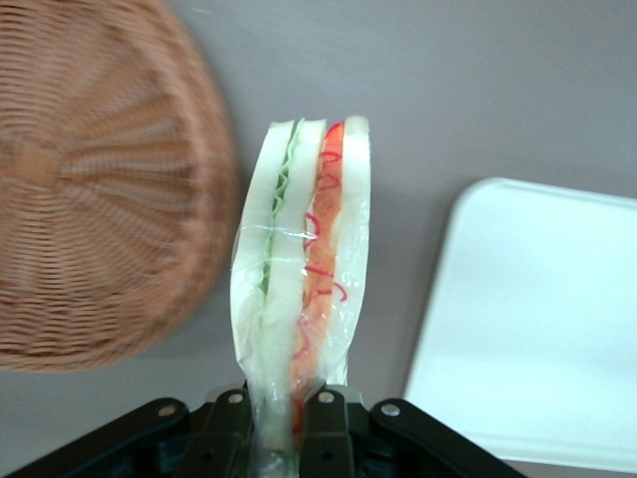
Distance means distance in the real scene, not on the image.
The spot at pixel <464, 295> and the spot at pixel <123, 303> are 11.1 inches apart.
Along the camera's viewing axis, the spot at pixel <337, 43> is 10.8 inches out.
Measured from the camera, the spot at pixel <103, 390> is 13.9 inches away.
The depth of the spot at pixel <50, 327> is 11.6 inches.
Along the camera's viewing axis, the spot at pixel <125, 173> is 11.1 inches out.
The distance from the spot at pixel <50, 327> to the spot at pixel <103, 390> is 3.6 inches.
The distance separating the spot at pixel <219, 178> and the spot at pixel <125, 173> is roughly 3.5 inches.
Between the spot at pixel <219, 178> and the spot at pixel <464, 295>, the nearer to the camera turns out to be the spot at pixel <219, 178>.
